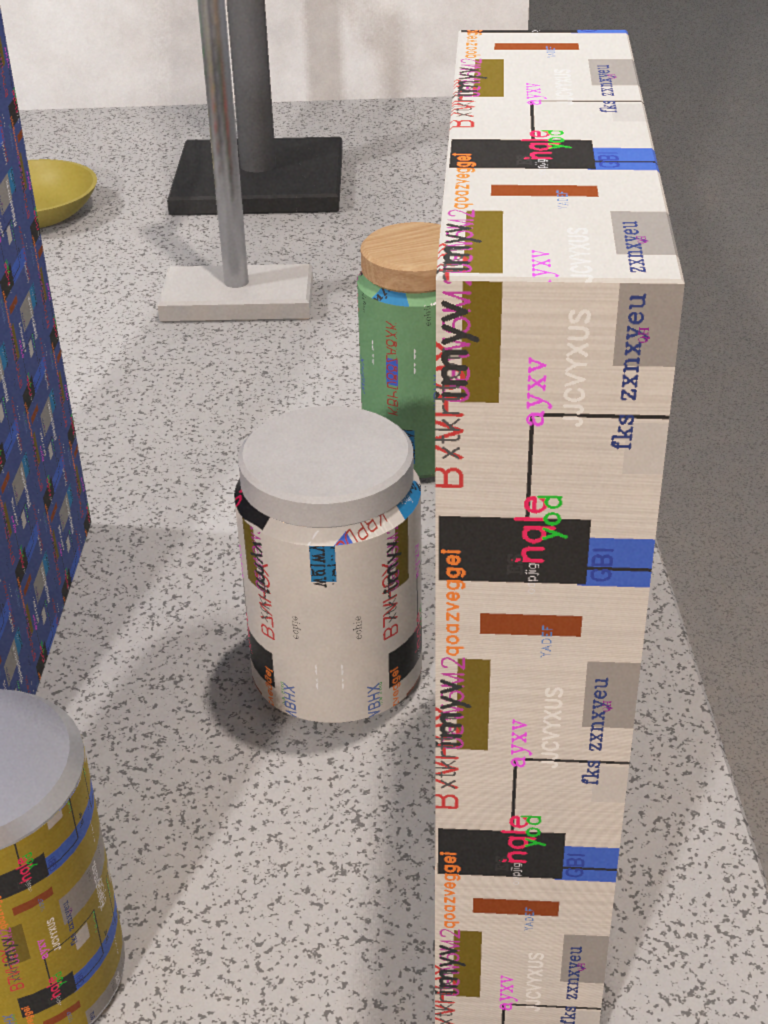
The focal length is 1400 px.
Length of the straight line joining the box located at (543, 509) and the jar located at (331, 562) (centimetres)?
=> Roughly 21.1 centimetres in a straight line.
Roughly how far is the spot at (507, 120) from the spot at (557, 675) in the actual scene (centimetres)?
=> approx 15.5 centimetres
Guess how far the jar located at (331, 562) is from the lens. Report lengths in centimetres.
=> About 54.9 centimetres.
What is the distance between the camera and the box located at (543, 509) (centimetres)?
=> The camera is 34.7 centimetres from the box located at (543, 509).
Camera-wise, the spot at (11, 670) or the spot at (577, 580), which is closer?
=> The spot at (577, 580), I think.
